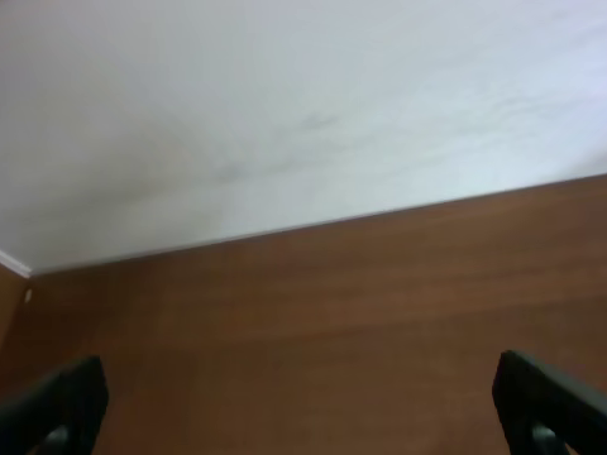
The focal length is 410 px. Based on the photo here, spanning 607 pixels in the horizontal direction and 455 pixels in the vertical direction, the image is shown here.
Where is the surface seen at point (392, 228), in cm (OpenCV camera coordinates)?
(11.5, 0.1, 53.0)

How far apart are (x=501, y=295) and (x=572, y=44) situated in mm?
252

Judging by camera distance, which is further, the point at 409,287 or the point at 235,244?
the point at 235,244

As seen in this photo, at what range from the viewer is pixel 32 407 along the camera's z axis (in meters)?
0.070

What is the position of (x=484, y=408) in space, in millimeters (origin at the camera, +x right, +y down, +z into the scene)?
(174, 174, 389)

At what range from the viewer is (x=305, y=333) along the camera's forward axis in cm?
48.2

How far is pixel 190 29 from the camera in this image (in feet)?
1.135

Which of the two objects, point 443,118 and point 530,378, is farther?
point 443,118

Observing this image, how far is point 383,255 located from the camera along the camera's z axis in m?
0.511

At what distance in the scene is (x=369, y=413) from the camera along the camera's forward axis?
41.4 centimetres

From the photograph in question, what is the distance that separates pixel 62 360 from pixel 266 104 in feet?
1.456

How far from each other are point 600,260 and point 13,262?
0.796 meters

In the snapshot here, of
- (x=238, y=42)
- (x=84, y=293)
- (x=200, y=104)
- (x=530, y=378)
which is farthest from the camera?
(x=84, y=293)

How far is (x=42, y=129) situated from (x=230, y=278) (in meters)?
0.277

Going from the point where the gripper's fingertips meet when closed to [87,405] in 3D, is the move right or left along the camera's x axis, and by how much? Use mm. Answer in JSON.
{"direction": "left", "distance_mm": 46}

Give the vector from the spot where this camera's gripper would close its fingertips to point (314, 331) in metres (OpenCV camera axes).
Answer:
(0.014, 0.088, 0.384)

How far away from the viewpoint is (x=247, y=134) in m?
0.439

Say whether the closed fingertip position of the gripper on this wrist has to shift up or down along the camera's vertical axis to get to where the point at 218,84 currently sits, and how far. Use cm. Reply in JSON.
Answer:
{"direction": "up", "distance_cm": 17.0}

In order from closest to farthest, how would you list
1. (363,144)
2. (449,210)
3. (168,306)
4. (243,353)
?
(363,144)
(243,353)
(449,210)
(168,306)

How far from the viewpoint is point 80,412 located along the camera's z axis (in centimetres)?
8.4

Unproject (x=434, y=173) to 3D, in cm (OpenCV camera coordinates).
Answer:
(15.6, -6.4, 48.8)

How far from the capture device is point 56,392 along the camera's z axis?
3.02 inches

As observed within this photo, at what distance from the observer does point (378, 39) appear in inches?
13.95

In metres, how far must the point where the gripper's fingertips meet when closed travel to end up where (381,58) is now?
0.338

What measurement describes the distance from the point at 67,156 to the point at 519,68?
0.480m

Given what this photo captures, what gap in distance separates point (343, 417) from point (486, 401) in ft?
0.462

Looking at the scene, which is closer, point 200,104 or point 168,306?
point 200,104
